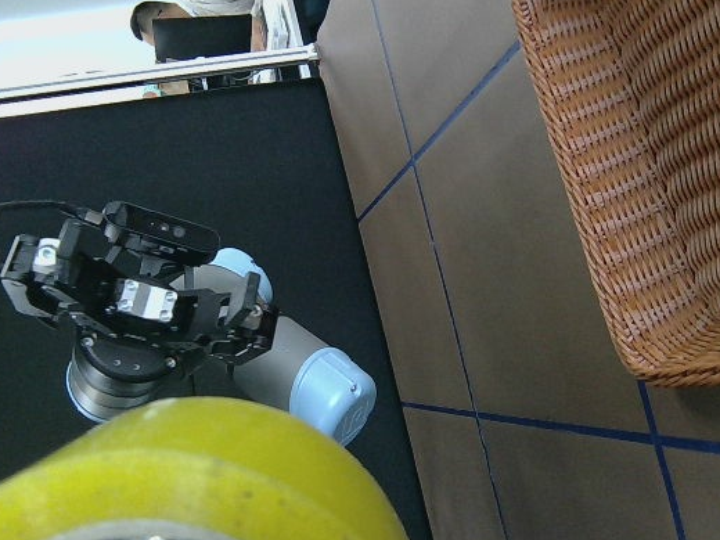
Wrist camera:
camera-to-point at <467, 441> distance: 102.3 cm
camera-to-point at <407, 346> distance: 123.1 cm
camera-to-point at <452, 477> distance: 112.6 cm
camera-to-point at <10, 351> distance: 122.0 cm
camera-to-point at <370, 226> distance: 130.5 cm
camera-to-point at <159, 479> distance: 10.2 cm
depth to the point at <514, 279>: 76.5 cm
